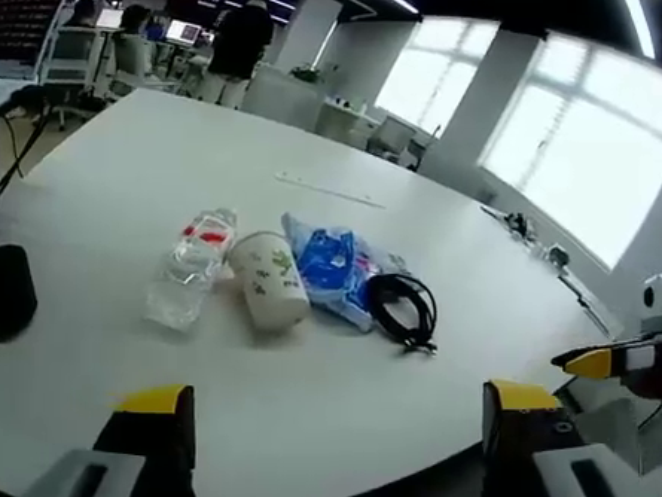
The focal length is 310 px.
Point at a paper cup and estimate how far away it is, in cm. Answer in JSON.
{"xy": [268, 301], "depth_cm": 27.1}
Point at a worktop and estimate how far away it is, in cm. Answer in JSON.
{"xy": [76, 341], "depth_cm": 17.6}
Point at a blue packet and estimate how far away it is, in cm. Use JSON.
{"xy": [332, 270], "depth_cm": 38.3}
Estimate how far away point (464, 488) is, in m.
0.213
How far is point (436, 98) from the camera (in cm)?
351.8
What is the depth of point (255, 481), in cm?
16.6
